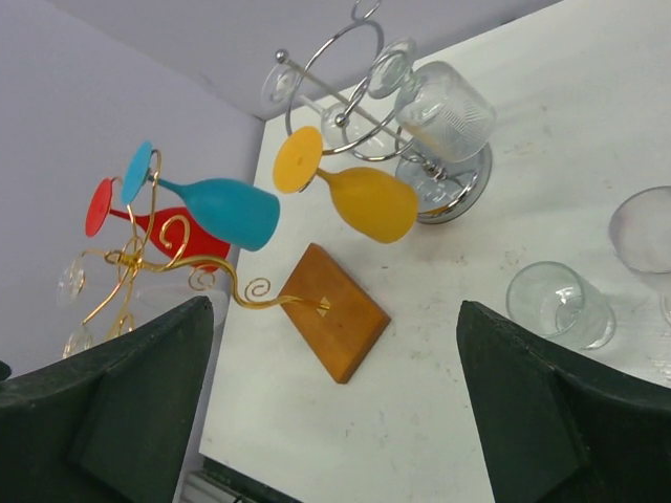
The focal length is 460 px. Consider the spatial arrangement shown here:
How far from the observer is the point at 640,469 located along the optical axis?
0.059 meters

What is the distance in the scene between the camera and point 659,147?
457mm

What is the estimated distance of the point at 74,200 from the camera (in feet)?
2.506

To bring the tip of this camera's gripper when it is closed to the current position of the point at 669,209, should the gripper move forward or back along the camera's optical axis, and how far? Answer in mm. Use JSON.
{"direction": "forward", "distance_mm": 105}

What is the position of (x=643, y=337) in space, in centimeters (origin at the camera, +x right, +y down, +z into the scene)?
(29.2, 8.2, 42.2)

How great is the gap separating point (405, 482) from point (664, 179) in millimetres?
442

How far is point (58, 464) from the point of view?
0.224 feet

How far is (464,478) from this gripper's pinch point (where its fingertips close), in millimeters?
446

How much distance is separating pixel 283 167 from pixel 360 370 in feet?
1.040

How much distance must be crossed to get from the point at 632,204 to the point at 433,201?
36.0cm

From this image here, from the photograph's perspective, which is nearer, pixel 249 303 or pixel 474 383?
pixel 474 383

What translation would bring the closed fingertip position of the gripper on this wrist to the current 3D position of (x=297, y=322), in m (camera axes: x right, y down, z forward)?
(-0.061, 0.096, 0.589)

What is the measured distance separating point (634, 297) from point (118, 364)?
1.585 ft

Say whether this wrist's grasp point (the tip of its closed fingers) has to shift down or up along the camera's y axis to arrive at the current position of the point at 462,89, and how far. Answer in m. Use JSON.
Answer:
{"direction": "up", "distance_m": 0.159}

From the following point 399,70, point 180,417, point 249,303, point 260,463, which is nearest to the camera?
point 180,417

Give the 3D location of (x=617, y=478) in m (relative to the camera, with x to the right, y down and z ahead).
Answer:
(0.041, 0.033, 0.064)

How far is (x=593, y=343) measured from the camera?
17.16 inches

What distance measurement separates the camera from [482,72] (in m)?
0.644

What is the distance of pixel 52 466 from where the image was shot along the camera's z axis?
6.7cm

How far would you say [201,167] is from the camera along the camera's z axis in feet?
3.071

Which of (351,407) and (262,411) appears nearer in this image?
(351,407)

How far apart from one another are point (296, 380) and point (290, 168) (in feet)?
1.274

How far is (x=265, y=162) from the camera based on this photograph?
39.00 inches

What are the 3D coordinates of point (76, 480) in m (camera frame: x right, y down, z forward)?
(-0.042, 0.037, 0.073)

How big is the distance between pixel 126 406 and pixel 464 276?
0.526 m

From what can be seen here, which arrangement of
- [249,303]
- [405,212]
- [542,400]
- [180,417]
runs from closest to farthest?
1. [542,400]
2. [180,417]
3. [405,212]
4. [249,303]

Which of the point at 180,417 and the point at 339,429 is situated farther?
the point at 339,429
